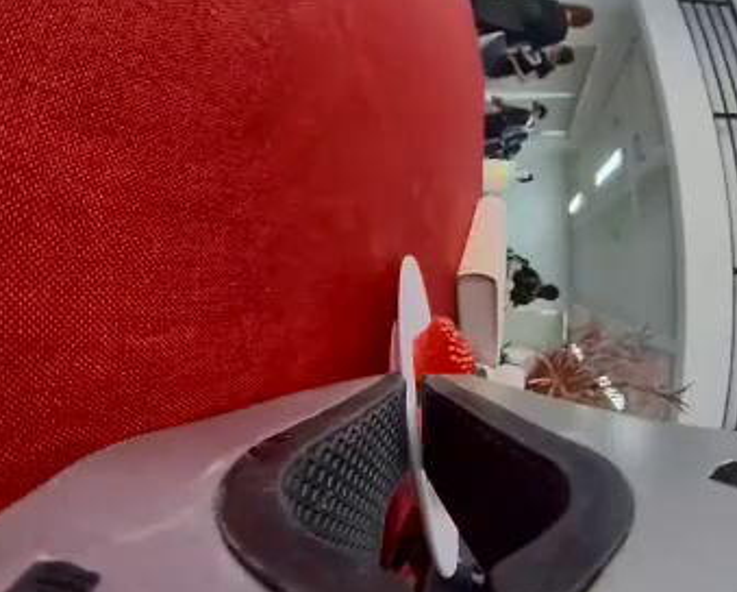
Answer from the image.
In this picture, how far from the camera is the surface at x=651, y=286? In cm, please. Answer in a sentence. -> Its depth is about 297.3 cm.
How far would I have to move to get from the surface at x=420, y=164 to the surface at x=583, y=133 in a straight line? In cm, please. Answer in a sentence. -> It comes to 629.9 cm.
Q: distance between the surface at x=685, y=157 and the surface at x=355, y=181? In cm, please. Answer in a sentence. -> I'd say 350.1 cm.
Is the camera more than 680 cm away from the surface at x=583, y=133? -> No
